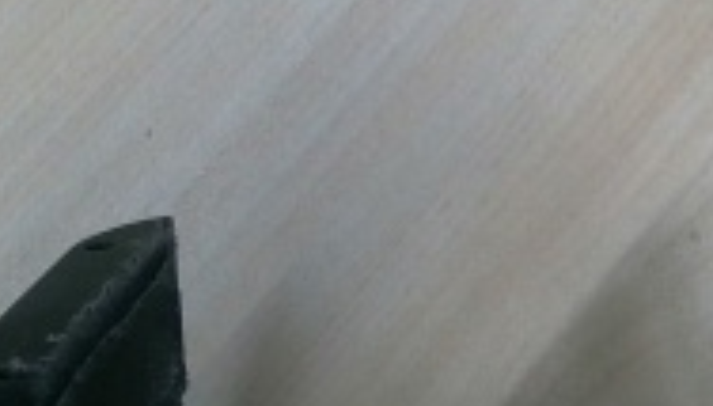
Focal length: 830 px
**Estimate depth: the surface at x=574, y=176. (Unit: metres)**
0.124 m

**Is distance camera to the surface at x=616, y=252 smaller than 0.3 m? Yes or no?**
yes

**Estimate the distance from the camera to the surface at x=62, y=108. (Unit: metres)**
0.133 m

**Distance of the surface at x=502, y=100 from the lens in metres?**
0.128 m

